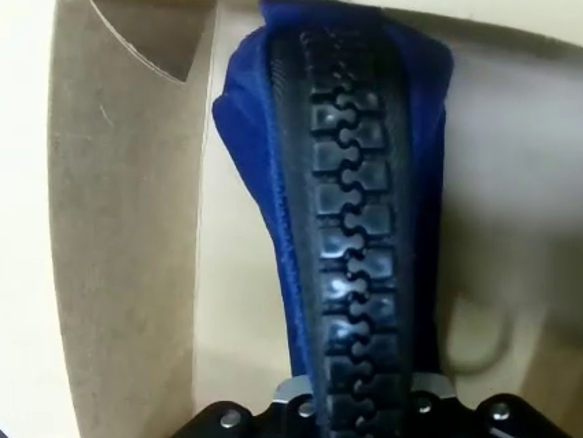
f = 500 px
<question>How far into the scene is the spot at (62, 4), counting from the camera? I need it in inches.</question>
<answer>5.0</answer>
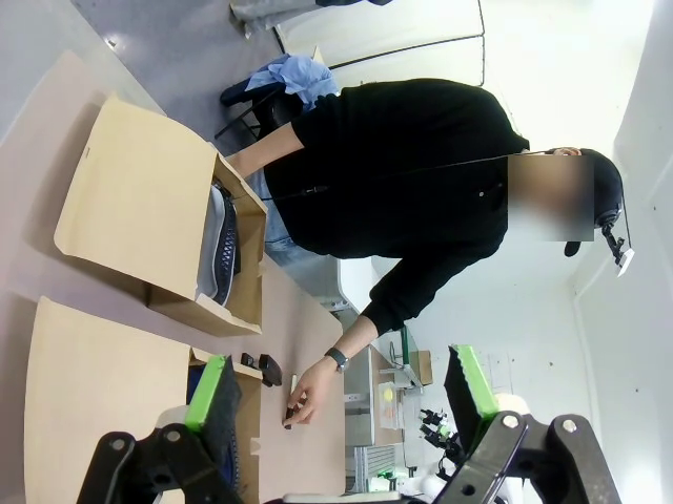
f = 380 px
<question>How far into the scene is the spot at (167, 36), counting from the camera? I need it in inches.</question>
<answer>65.8</answer>
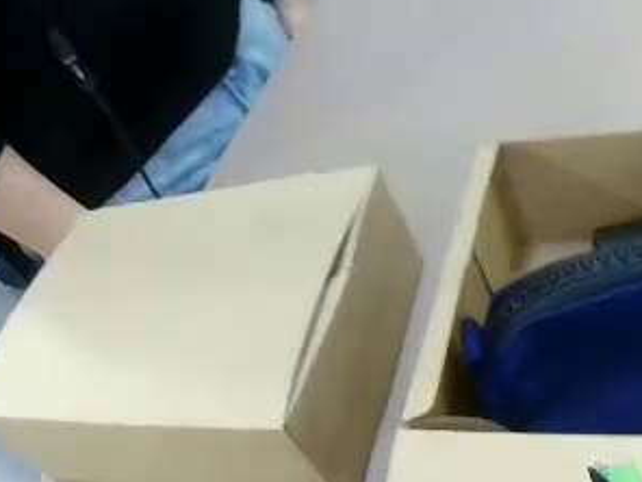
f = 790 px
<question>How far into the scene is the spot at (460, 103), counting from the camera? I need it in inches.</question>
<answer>24.2</answer>
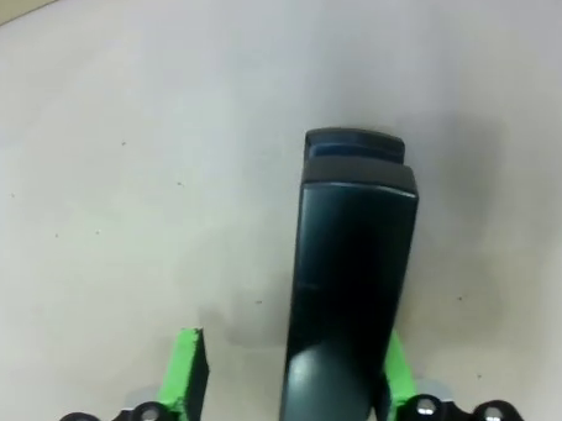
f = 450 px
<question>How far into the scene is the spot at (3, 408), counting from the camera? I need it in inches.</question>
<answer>7.8</answer>
